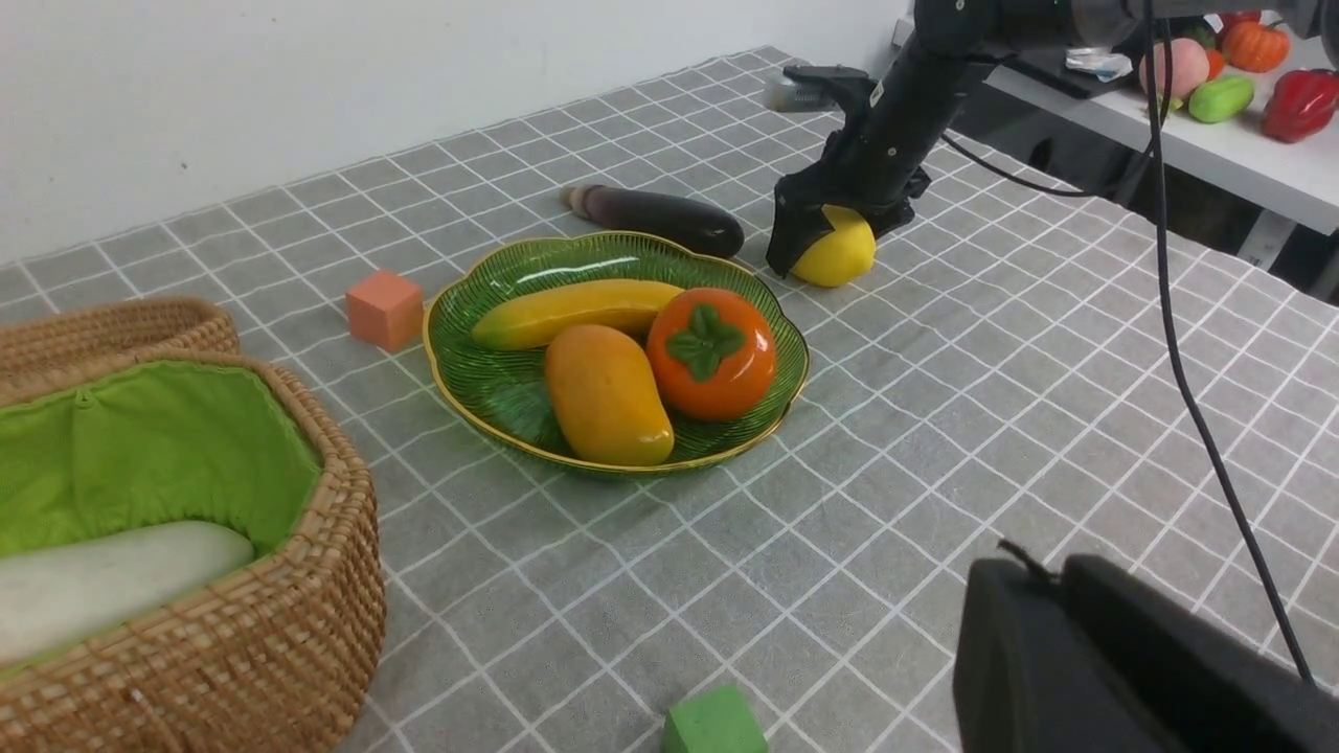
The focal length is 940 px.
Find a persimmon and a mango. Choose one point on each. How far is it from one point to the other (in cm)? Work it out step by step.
Persimmon: at (708, 341), depth: about 58.0 cm
Mango: at (611, 414), depth: about 54.3 cm
Offset in the image plane: about 7.2 cm
Depth offset = 58.0 - 54.3 = 3.7 cm
Total distance = sqrt(offset in the image plane^2 + depth offset^2) = sqrt(7.2^2 + 3.7^2) = 8.1 cm
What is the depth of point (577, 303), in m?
0.616
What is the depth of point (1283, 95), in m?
1.107
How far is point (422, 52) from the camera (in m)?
0.800
